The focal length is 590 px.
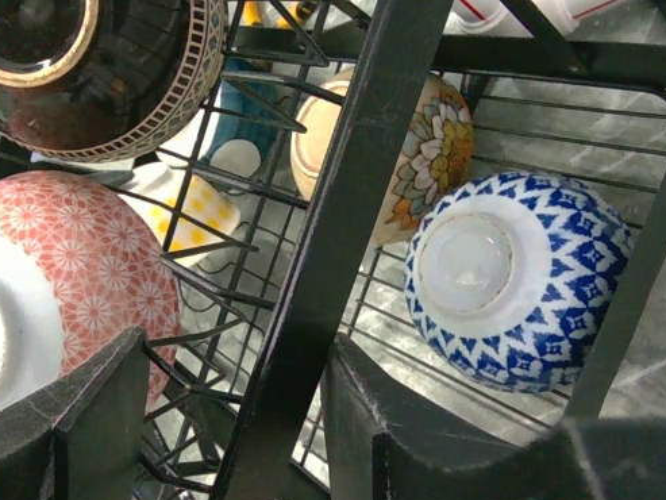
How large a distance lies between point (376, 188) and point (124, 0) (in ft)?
0.362

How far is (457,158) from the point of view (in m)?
0.345

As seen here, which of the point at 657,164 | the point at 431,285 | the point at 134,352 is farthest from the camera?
the point at 657,164

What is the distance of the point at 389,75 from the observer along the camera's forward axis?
121 millimetres

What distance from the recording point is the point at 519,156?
364mm

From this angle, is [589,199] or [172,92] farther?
[589,199]

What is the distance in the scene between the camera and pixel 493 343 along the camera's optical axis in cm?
27.4

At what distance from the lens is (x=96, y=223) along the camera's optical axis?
203mm

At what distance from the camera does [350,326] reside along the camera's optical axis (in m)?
0.417

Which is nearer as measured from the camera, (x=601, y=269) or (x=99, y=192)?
(x=99, y=192)

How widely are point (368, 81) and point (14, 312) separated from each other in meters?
0.131

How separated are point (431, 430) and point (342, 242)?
5.1 cm

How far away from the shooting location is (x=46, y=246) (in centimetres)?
18.8

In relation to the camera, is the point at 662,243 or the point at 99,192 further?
the point at 662,243

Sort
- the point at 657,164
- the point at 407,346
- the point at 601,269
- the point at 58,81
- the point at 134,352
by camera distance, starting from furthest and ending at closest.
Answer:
the point at 407,346 → the point at 657,164 → the point at 601,269 → the point at 58,81 → the point at 134,352

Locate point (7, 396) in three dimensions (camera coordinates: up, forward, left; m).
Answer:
(-0.046, 0.172, 0.102)

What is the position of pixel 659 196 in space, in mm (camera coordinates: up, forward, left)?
(22, 260, -134)

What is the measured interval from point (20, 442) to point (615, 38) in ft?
1.177

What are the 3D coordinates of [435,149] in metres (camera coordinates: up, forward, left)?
(0.055, 0.333, -0.055)

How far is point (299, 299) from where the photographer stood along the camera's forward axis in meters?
0.123

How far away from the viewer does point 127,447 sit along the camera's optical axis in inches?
4.38

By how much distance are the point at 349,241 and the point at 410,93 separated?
32mm

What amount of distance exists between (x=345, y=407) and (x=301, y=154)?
0.271m
